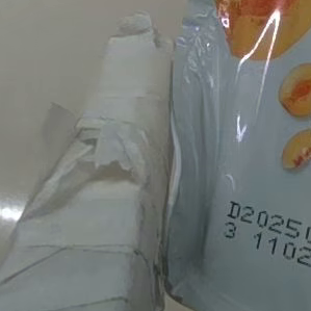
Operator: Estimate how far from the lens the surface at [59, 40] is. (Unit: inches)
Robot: 12.2 in
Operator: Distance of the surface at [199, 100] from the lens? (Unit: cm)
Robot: 11.7 cm
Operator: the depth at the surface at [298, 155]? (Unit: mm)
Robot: 108 mm
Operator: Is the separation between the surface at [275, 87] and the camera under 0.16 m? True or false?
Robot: true
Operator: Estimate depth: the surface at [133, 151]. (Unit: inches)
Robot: 4.2 in
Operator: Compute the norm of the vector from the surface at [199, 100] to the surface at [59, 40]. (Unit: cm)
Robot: 20.2 cm
